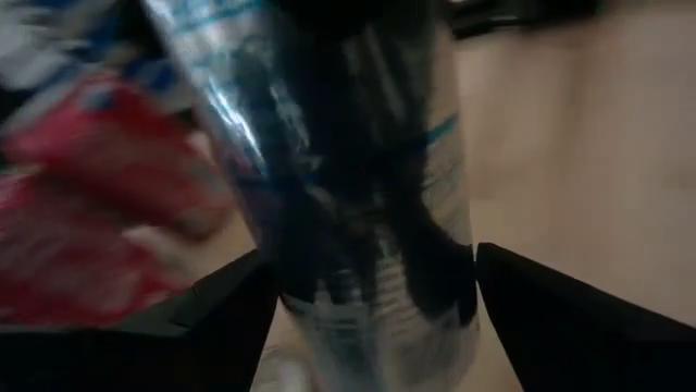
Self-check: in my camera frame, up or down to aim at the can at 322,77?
Up.
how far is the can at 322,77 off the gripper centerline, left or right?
0.6 inches left.
